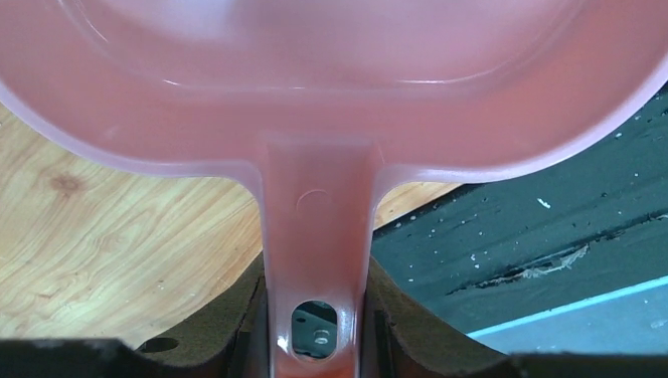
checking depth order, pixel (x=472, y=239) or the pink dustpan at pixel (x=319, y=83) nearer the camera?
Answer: the pink dustpan at pixel (x=319, y=83)
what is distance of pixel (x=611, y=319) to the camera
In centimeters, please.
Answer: 25.3 centimeters
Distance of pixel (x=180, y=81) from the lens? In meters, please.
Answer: 0.109 meters
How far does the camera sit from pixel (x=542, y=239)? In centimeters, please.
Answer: 19.7 centimeters
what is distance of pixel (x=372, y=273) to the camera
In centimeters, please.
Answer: 12.3 centimeters
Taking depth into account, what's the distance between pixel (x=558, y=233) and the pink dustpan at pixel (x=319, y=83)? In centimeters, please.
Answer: 14.0 centimeters
